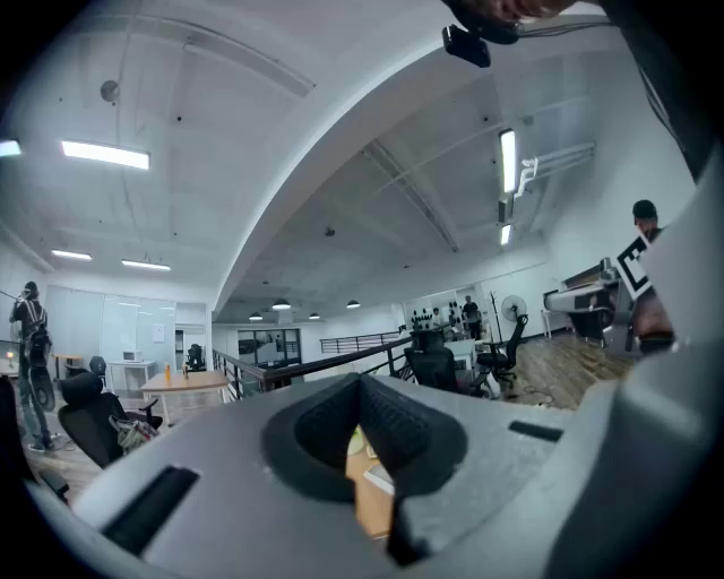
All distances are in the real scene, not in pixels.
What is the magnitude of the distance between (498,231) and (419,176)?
12.395 feet

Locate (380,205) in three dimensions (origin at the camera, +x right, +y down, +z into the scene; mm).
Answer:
(396, -1685, 3201)

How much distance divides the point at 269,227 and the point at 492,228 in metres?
5.66

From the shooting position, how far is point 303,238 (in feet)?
12.82

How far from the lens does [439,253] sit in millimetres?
5693

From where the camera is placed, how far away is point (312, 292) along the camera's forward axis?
7.02 meters

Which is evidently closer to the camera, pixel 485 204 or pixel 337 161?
pixel 337 161

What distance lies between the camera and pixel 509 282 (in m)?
4.38

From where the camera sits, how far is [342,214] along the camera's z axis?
3.34 m

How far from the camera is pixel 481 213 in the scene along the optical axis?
348.6 centimetres

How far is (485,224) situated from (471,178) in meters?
2.10

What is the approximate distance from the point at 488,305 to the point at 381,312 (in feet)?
12.16

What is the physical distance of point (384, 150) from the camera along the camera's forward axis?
6.018ft

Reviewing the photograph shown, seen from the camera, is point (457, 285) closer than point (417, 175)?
No

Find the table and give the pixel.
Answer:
(369,516)

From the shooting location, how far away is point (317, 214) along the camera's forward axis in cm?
321.6

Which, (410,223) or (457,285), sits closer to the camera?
(410,223)

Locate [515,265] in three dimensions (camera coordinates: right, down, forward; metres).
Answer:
(4.903, -0.761, 4.302)
